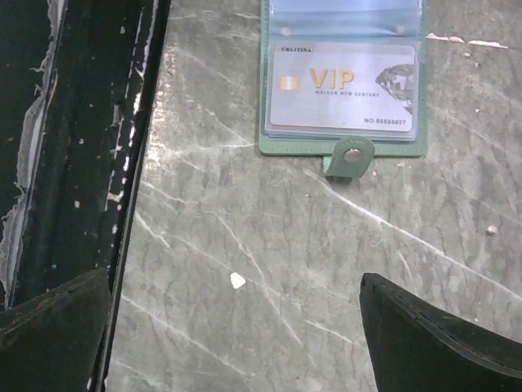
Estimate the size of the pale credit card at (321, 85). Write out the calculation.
Physical size ≈ 8.8 cm
Edge pixels: (270, 84), (414, 89)
Size in pixels = √((414 - 270)² + (89 - 84)²) = 144 px
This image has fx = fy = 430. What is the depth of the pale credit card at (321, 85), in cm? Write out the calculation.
Distance from the camera = focal length × physical size / size in pixels = 430 × 8.8 / 144 = 26.3 cm
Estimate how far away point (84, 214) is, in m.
0.278
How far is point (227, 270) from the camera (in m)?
0.273
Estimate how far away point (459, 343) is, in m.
0.085
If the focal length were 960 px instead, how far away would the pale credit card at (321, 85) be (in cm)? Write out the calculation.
Distance from the camera = focal length × physical size / size in pixels = 960 × 8.8 / 144 = 58.7 cm
